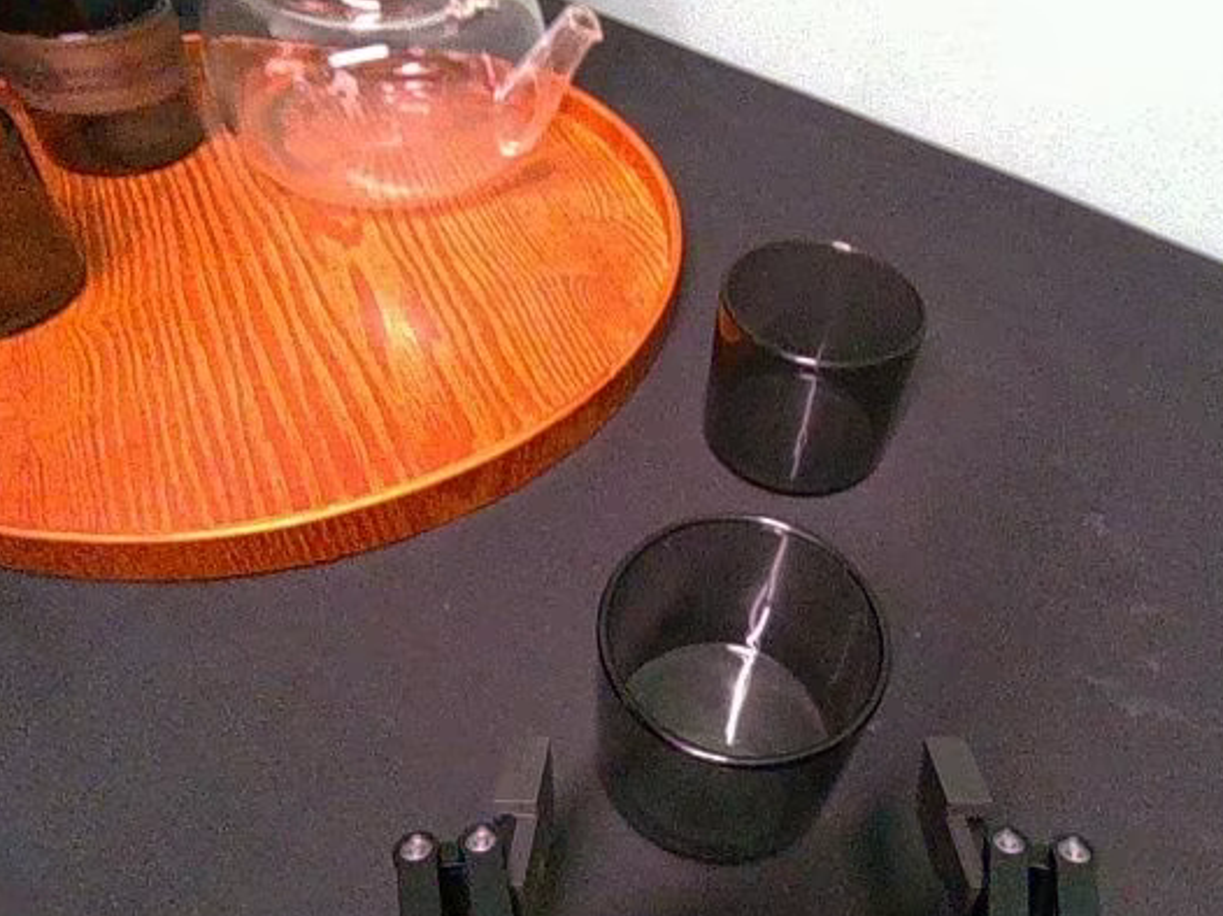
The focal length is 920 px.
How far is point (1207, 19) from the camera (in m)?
0.384
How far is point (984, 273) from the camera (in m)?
0.403
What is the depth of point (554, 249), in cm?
38.2
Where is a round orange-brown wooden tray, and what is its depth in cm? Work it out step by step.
Location: (284, 382)
Edge pixels: (34, 329), (657, 339)
Apparent size = √((657 - 34)² + (339 - 329)²) = 623 px
Real size ≈ 22.2 cm
Distance from the camera = focal length · real size / apparent size = 920 · 22.2 / 623 = 32.8 cm
